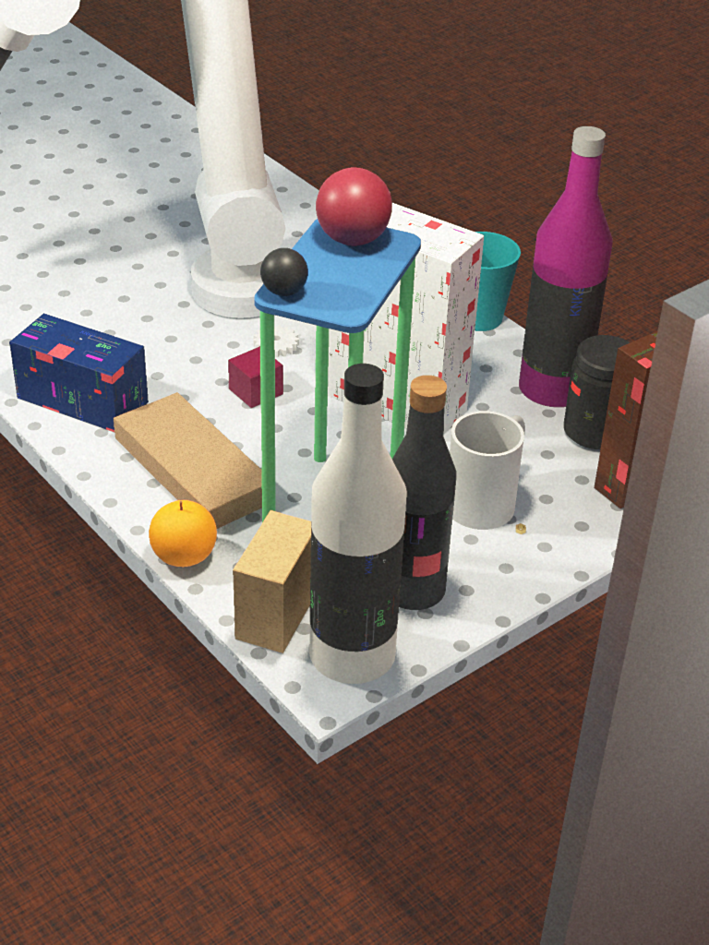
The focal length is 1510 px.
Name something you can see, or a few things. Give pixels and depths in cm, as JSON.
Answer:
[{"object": "ball", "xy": [283, 271], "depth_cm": 123.3}, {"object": "bottle", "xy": [356, 542], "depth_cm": 119.3}]

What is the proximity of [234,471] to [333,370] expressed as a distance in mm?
184

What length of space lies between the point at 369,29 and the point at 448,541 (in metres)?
3.349

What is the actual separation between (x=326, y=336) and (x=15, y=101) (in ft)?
2.977

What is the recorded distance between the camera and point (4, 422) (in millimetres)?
1571

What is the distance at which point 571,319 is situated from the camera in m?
1.537

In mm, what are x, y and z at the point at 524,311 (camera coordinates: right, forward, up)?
(371, 3289, 351)

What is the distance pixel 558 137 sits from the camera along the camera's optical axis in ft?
12.842

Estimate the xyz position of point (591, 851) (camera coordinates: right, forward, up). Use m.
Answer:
(0.152, 0.967, -0.243)

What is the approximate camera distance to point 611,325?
3258 millimetres

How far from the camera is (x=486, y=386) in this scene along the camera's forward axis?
1.635m

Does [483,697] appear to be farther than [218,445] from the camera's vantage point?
Yes

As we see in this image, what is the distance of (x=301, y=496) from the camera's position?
148.6 cm

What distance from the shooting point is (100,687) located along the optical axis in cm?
242.0

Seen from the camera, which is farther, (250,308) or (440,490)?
(250,308)

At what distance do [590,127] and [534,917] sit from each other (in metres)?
1.164

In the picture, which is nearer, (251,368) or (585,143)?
(585,143)

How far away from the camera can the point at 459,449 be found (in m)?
1.410
